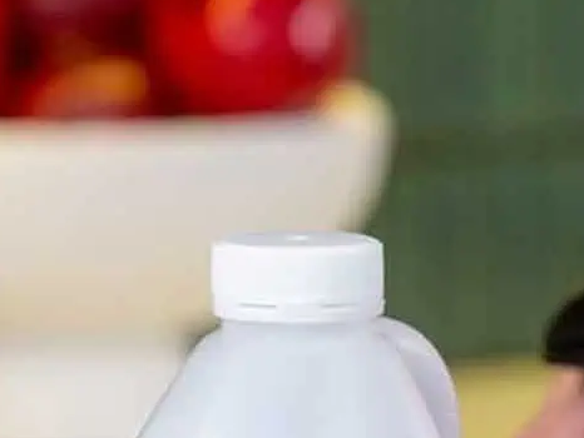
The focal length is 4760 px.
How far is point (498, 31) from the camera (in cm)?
261.6
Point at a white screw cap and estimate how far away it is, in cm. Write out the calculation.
Location: (297, 278)
Endpoints: (211, 278), (384, 277)
Apparent span = sqrt((384 - 211)^2 + (278 - 277)^2) = 173 px
Actual span: about 3.7 cm
Distance = focal length * actual span / apparent span = 4760 * 3.7 / 173 = 101.8 cm
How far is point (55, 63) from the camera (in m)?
2.043
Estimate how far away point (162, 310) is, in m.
2.019
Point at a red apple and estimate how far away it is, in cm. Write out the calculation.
Location: (248, 20)
Endpoints: (149, 21), (351, 18)
Apparent span = sqrt((351 - 149)^2 + (21 - 18)^2) = 202 px
Actual span: about 8.7 cm
Distance = focal length * actual span / apparent span = 4760 * 8.7 / 202 = 205.0 cm
